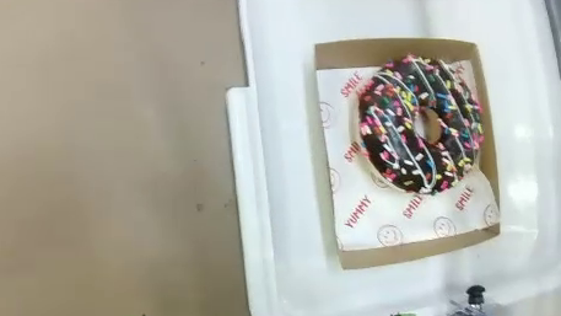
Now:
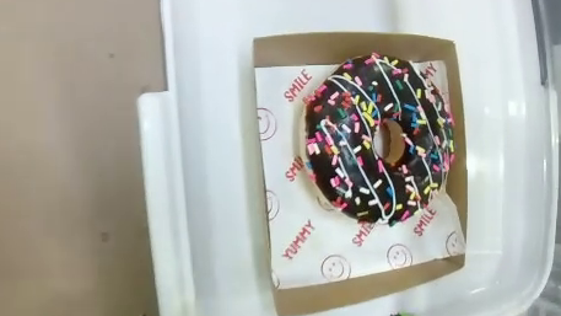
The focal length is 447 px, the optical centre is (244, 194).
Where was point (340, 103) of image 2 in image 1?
[385, 93]
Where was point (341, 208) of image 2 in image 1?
[391, 178]
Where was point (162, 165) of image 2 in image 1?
[247, 144]
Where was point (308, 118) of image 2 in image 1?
[360, 107]
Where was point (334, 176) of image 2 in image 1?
[383, 151]
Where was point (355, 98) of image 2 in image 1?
[396, 89]
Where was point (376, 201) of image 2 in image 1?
[418, 171]
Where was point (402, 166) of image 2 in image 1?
[438, 144]
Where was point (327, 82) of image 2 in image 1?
[374, 78]
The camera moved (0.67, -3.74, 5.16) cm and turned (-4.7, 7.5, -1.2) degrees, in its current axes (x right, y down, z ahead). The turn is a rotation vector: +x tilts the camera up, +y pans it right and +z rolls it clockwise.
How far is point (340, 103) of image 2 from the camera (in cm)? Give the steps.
Same point in image 1: (385, 93)
Lens distortion: too large to triangulate
Estimated depth: about 21.4 cm
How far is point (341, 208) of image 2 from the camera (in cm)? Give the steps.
Same point in image 1: (391, 178)
Lens distortion: too large to triangulate
Estimated depth: about 22.3 cm
